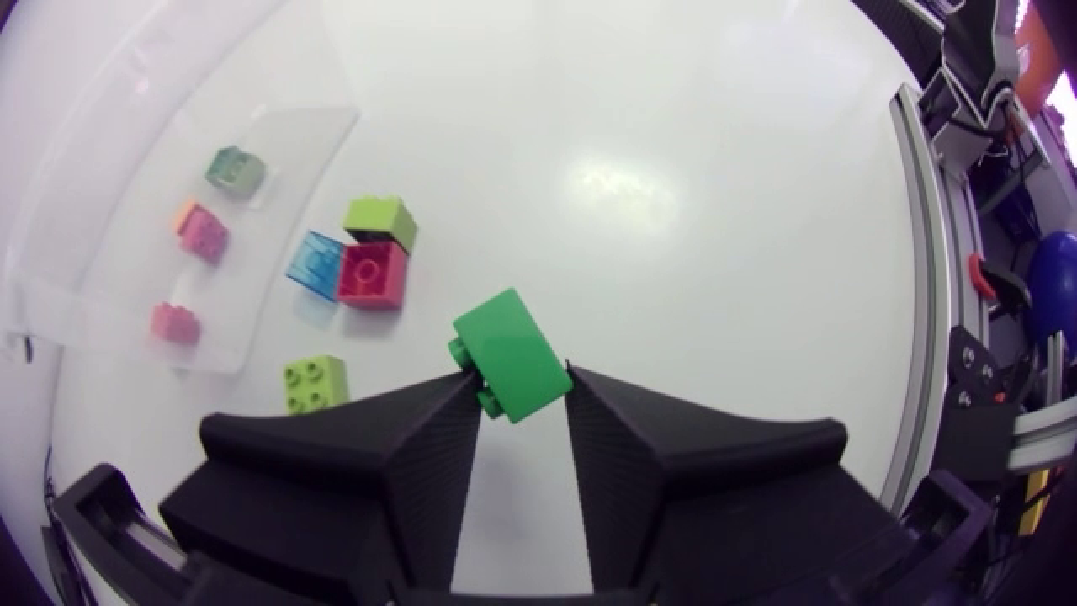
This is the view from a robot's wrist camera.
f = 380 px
Q: How long is the green duplo brick physically in centimetres?
A: It's 3.0cm long.
Q: Planning a pinch grasp: is the green duplo brick narrower than the 3cm finger gap?
A: Yes
Q: Give me the direct distance from the green duplo brick @ x=510, y=350 to the white table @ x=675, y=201. Give it in centimetres.
A: My estimate is 16.6cm.
